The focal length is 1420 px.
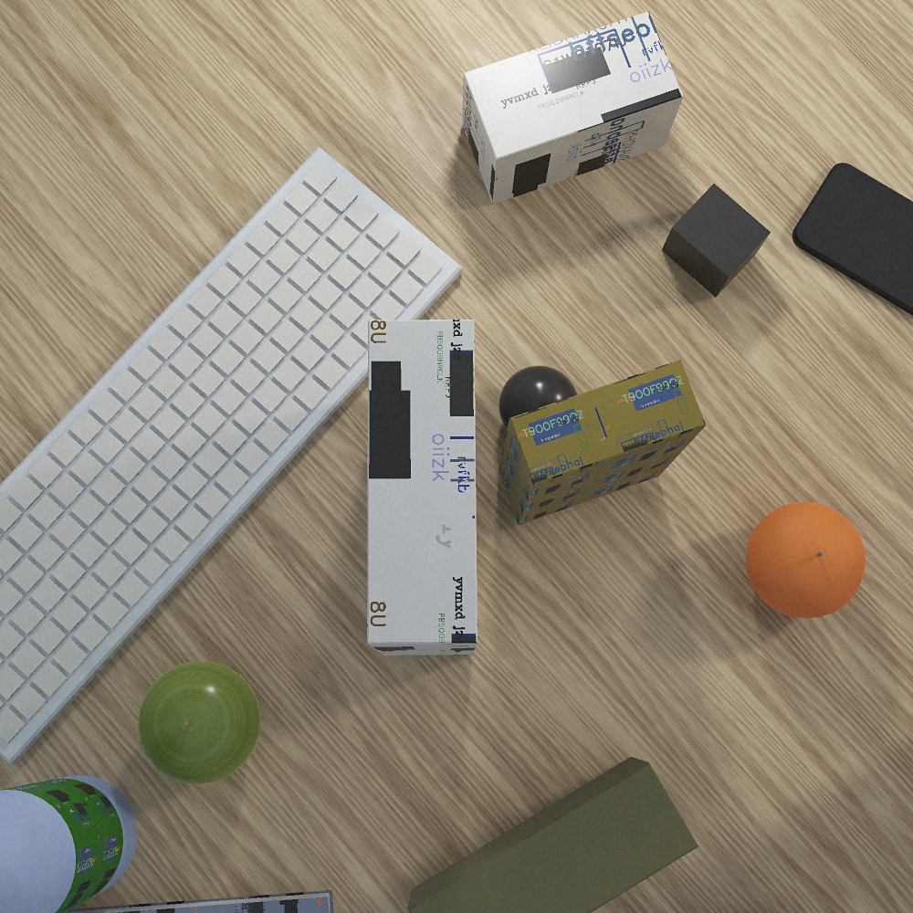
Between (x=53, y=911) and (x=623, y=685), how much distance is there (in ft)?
1.232

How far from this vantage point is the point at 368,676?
3.014 feet

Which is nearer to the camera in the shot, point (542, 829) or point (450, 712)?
point (542, 829)

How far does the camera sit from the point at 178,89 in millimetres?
986

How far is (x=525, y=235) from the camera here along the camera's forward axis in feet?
3.181

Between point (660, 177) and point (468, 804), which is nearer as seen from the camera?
point (468, 804)

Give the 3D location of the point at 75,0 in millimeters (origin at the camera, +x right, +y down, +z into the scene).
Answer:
(-268, -321, 997)

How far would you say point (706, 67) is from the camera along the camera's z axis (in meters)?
0.991

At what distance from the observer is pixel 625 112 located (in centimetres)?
89.6

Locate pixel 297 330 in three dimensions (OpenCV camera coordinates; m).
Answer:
(-0.106, -0.083, 0.940)

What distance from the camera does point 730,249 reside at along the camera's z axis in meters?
0.919

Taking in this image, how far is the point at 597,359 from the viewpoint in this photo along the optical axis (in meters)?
0.955

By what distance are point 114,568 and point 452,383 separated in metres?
0.292

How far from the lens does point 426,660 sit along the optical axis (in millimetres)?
920

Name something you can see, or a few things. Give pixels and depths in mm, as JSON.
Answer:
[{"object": "block", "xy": [715, 240], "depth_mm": 920}]

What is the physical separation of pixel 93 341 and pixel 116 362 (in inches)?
1.12

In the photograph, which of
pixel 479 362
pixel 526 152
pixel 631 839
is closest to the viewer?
pixel 631 839

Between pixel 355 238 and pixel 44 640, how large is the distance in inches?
13.05
